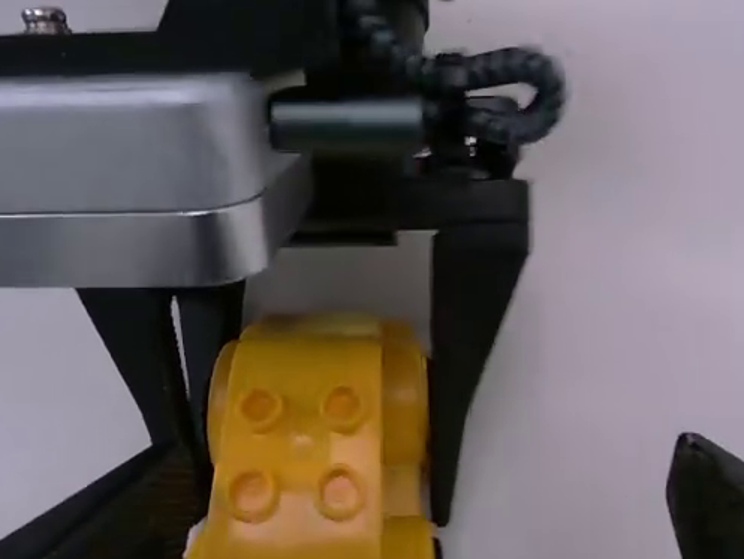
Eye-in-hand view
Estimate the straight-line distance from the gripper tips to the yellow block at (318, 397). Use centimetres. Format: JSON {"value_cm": 3}
